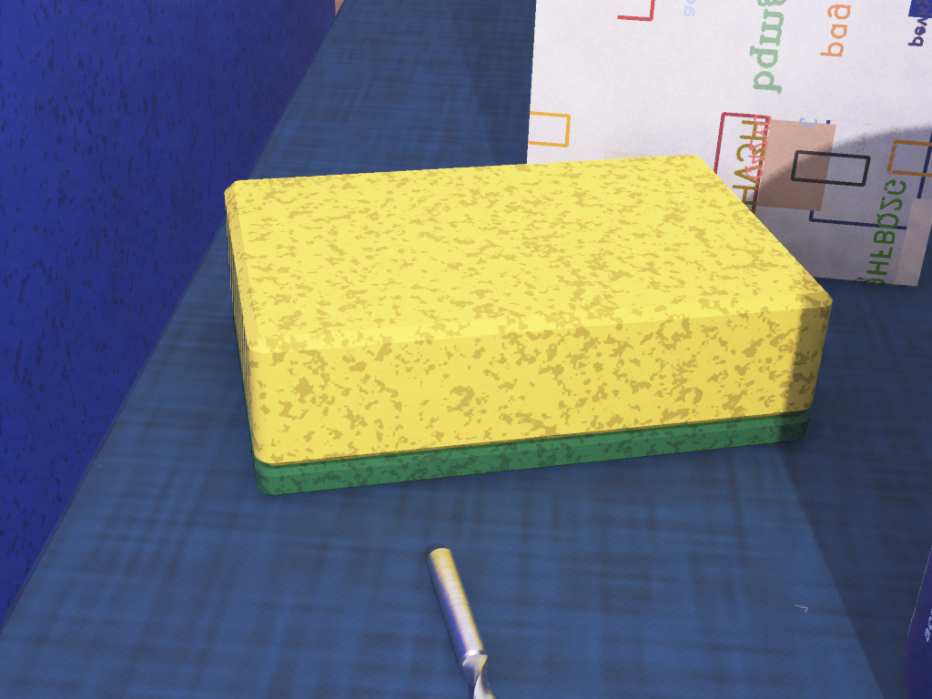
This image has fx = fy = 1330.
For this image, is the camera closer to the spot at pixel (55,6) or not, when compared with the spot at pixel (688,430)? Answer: no
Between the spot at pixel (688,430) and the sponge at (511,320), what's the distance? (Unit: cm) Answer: 4cm
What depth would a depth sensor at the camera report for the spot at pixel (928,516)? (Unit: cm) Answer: 24cm
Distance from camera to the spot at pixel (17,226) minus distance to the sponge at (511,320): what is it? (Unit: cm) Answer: 33cm
